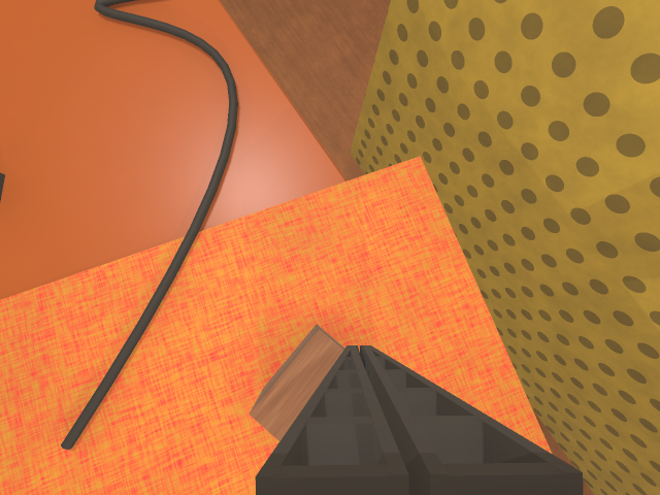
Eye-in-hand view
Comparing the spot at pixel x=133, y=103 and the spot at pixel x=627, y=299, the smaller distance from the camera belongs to the spot at pixel x=133, y=103.
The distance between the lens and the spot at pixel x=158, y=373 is 22 centimeters.
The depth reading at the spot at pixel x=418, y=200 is 25 centimeters.
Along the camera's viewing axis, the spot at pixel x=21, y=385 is 22 centimeters out.
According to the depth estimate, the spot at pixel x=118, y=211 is 24 centimeters from the camera.
